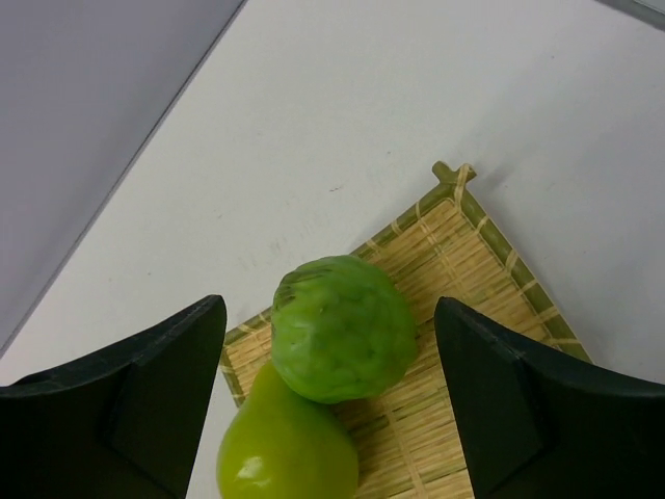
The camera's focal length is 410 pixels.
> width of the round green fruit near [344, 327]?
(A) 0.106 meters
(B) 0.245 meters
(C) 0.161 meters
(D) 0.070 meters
D
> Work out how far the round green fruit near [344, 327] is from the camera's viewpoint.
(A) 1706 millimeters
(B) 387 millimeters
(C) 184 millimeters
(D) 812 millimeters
C
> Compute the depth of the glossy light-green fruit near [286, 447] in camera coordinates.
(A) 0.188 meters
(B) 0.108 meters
A
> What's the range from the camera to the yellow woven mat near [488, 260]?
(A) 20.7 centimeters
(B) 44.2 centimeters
A
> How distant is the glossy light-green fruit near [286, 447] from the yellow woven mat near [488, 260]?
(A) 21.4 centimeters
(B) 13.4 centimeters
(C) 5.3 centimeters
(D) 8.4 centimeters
B
